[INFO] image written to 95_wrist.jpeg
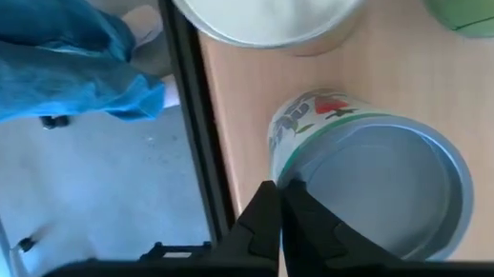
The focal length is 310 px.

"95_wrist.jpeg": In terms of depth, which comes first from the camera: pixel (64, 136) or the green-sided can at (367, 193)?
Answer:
The green-sided can at (367, 193)
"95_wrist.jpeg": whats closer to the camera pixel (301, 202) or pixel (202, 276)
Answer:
Pixel (202, 276)
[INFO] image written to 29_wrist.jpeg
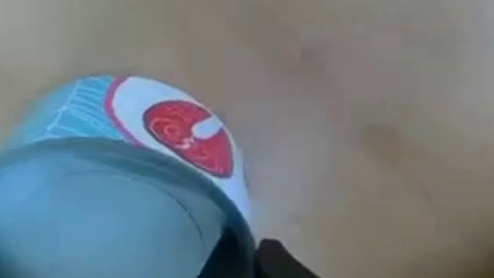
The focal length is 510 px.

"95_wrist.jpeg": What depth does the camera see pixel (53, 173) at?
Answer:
Around 138.6 centimeters
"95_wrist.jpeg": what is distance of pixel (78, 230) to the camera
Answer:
Around 142.3 centimeters
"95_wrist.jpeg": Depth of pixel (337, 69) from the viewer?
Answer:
Around 17.5 centimeters
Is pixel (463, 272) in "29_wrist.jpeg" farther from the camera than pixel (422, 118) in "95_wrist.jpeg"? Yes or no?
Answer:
No
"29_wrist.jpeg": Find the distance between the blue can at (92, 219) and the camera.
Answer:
Around 11.1 centimeters
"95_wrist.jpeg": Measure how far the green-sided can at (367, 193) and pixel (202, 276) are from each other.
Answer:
Around 8.8 centimeters
